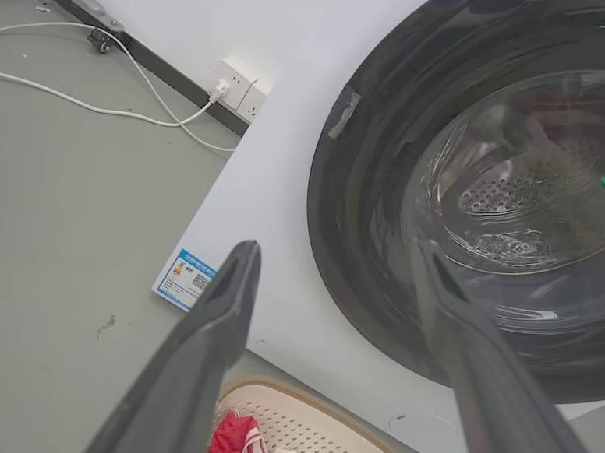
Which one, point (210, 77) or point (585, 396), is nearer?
point (585, 396)

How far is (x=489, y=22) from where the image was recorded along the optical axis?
286 millimetres

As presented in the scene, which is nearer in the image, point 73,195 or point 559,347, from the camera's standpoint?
point 559,347

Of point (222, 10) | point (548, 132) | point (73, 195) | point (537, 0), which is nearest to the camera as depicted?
point (537, 0)

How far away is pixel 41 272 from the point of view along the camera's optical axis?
598 mm

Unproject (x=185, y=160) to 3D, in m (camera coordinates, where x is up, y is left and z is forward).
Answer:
(0.157, 0.274, 0.947)

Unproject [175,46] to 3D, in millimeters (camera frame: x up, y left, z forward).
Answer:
(492, 344, 1076)

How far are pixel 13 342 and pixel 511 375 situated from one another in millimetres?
625

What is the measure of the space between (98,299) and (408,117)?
0.53 meters

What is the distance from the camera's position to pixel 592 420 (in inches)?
40.79

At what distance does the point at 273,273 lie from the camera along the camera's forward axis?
1.730 feet

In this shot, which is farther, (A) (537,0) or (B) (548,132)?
(B) (548,132)

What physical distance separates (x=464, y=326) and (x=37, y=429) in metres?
0.57

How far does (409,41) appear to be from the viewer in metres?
0.31

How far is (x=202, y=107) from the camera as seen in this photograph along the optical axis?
107.4 centimetres

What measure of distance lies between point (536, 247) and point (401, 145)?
23.6 centimetres

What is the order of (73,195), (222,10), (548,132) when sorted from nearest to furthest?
(548,132), (73,195), (222,10)

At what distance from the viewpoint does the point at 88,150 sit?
0.81 m

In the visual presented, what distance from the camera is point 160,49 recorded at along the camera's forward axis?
109.2 cm

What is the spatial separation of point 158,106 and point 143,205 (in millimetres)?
371

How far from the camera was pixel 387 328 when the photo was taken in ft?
1.56

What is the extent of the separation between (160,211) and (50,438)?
1.415 ft

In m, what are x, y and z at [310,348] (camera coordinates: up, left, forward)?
(-0.189, -0.013, 0.597)
